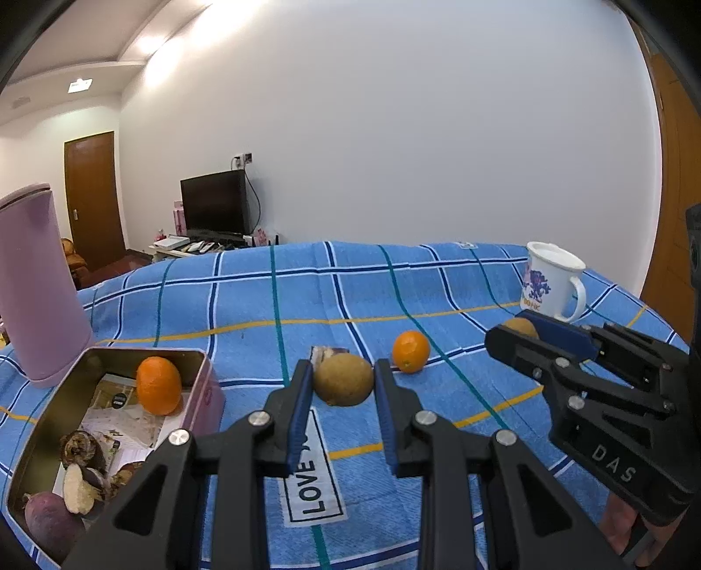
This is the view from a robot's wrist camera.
### pixel (367, 276) or pixel (307, 508) nearer to camera
Reply in plain English.
Pixel (307, 508), by the look of it.

### Is distance camera to pixel (389, 153) smaller than 2 meters? Write 1 for yes and 0 for no.
1

### Is pixel (343, 162) further back in the scene than pixel (408, 341)? Write 1 for yes and 0 for no.
1

